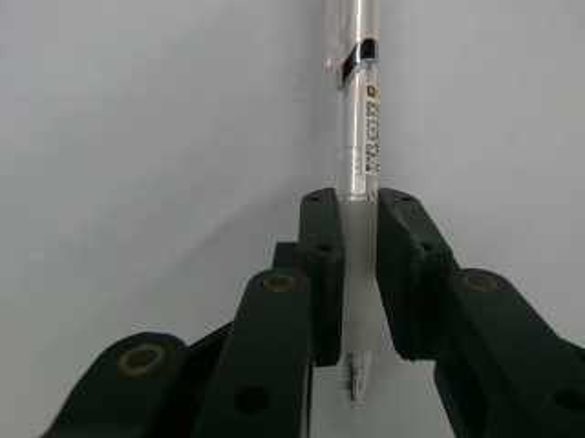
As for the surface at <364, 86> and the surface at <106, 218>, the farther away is the surface at <106, 218>.
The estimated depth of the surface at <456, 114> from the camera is 0.132 m.
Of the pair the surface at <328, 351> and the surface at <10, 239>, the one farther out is the surface at <10, 239>.
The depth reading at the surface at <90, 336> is 0.127 m.
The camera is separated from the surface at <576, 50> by 0.133 m.
